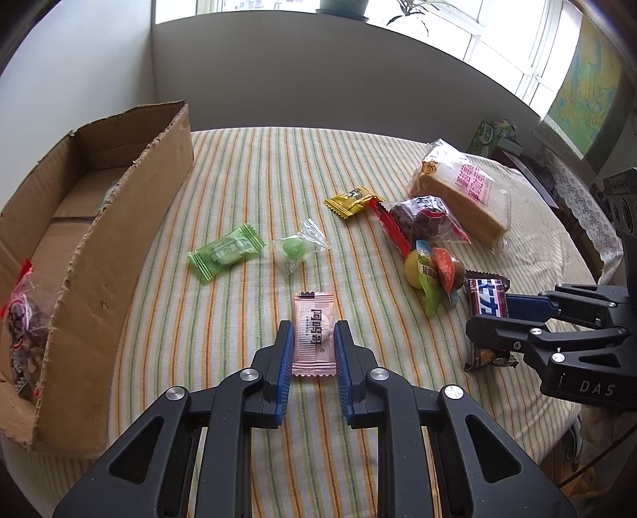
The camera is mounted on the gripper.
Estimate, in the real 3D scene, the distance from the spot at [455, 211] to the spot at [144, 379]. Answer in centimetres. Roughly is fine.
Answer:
roughly 27 cm
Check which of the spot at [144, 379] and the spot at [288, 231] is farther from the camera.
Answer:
the spot at [288, 231]
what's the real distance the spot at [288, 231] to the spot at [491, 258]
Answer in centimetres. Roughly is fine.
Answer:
roughly 19 cm
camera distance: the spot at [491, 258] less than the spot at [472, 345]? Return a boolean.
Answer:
false
